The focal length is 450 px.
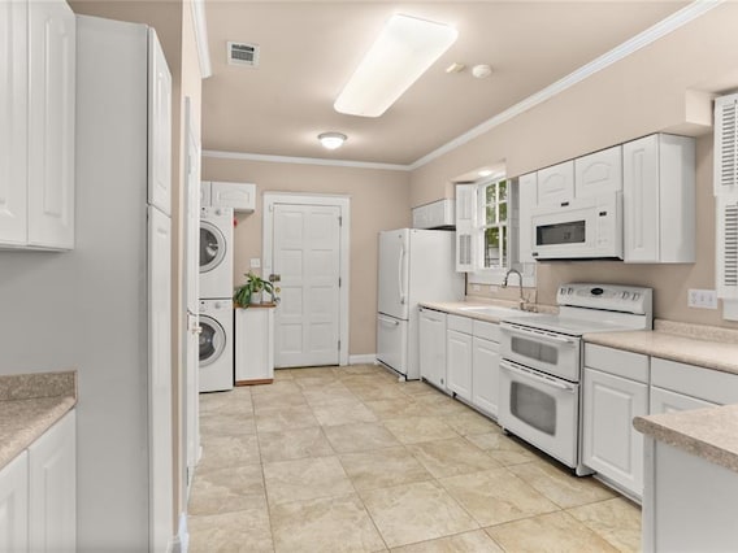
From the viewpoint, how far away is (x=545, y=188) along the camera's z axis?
343 cm

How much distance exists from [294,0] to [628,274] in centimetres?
269

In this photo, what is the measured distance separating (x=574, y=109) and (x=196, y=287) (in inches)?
115

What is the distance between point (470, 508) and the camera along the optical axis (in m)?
2.38

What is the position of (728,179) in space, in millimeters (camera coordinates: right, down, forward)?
(1921, -518, 2408)

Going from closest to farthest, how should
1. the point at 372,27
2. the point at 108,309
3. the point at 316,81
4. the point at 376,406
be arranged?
the point at 108,309
the point at 372,27
the point at 316,81
the point at 376,406

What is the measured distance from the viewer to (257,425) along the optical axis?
11.8 feet

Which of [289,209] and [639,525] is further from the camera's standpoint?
[289,209]

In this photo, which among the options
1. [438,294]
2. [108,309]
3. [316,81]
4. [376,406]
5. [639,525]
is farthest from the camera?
[438,294]

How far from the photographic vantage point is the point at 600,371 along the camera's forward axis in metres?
2.55

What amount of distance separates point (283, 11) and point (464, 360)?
301 cm

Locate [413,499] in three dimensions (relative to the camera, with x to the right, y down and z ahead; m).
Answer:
(0.25, 1.24, 2.47)

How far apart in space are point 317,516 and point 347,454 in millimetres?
744

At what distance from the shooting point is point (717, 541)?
885mm

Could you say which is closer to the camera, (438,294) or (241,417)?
(241,417)

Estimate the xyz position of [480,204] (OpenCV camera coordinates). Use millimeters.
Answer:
(1237, -804, 4988)

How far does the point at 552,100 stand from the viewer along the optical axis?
3428mm

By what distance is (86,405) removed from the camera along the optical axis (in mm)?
1423

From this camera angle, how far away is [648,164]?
2653mm

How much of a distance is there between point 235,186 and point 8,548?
440cm

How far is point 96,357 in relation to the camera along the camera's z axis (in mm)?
1425

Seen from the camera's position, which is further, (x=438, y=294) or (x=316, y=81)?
(x=438, y=294)

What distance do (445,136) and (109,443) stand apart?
4191 mm
